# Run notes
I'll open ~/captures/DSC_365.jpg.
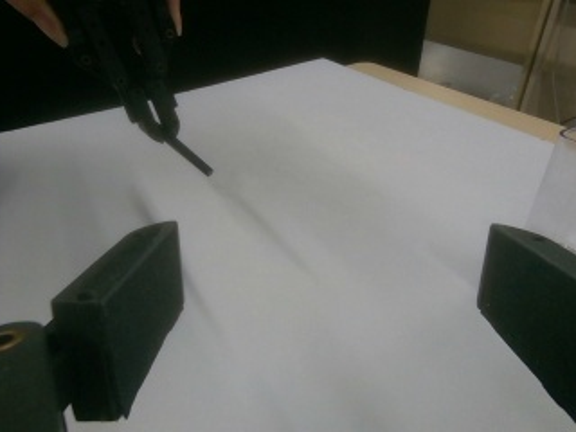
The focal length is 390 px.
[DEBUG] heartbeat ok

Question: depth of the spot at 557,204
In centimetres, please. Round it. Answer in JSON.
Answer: {"estimate_cm": 21}

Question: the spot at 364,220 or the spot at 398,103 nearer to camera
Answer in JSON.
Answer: {"estimate": "spot at 364,220"}

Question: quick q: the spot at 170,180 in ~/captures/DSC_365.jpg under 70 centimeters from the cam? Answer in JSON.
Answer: {"estimate": true}

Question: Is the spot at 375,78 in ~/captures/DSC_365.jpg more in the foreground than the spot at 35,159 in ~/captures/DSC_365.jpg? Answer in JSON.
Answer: {"estimate": false}

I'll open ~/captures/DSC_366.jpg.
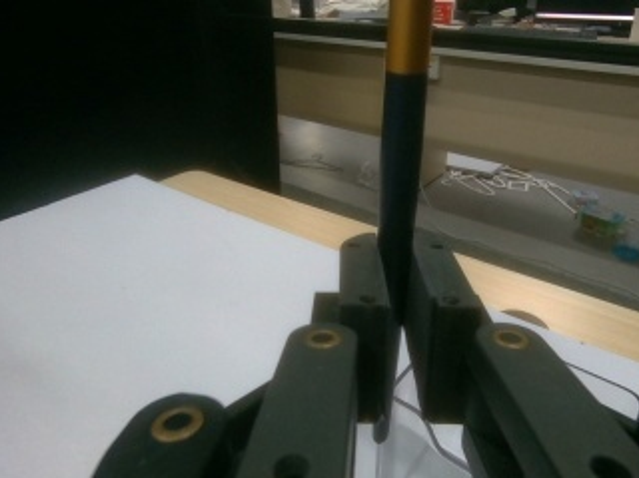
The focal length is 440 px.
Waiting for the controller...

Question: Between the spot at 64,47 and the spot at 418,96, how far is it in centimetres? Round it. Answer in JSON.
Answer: {"estimate_cm": 99}

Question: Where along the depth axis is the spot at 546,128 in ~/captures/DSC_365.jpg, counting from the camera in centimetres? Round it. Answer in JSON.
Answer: {"estimate_cm": 47}

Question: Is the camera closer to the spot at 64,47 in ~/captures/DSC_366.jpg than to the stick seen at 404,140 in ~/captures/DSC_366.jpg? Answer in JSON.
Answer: {"estimate": false}

